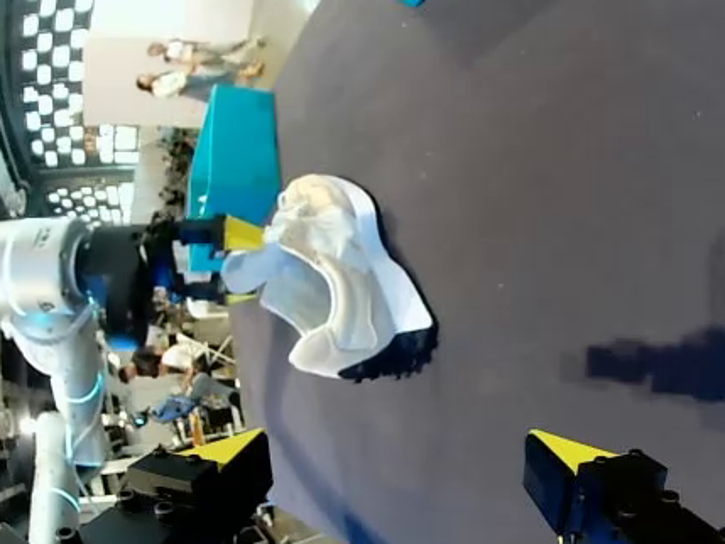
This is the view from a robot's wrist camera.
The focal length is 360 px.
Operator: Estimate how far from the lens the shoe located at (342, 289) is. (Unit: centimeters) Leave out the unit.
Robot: 31.1
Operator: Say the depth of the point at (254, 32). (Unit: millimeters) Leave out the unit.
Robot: 4472
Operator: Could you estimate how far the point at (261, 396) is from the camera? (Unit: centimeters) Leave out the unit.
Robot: 80.1
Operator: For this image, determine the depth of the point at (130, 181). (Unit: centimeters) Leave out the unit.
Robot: 568.7
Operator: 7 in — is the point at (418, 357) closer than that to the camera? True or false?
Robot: False.
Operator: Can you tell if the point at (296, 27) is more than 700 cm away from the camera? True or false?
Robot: False.
